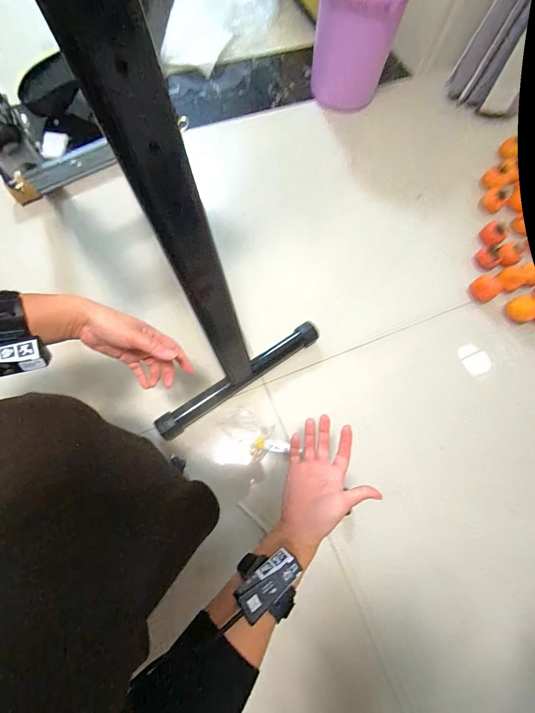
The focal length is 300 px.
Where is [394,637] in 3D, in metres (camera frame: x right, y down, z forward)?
(0.300, 0.662, 0.715)

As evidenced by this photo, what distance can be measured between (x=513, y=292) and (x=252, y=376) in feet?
2.172

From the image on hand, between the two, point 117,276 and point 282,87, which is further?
point 282,87

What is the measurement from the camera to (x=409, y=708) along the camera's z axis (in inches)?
23.84

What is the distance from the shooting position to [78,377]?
0.630 m

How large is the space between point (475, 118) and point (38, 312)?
1293mm

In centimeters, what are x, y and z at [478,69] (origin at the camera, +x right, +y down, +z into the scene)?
(60.7, -82.5, 87.3)

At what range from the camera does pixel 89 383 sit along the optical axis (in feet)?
2.085

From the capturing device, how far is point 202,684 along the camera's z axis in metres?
0.292

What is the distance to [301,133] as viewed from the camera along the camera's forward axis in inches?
37.62

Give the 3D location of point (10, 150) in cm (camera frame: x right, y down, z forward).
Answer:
(-39.9, -31.9, 47.0)

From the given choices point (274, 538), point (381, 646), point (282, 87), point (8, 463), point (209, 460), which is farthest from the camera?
point (282, 87)

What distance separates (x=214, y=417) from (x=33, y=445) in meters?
0.338

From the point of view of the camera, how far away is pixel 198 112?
0.912 metres

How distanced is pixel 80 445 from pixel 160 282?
530mm

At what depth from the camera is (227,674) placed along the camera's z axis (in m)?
0.302

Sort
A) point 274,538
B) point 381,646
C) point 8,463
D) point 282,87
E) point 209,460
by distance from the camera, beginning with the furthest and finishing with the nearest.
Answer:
point 282,87
point 381,646
point 209,460
point 274,538
point 8,463

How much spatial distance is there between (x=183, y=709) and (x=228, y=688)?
0.147ft

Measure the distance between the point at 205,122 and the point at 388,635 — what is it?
4.798ft

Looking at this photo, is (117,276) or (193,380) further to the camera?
(117,276)

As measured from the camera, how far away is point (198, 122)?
901 mm

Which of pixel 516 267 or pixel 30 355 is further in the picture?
pixel 516 267

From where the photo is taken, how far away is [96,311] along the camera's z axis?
38.0cm
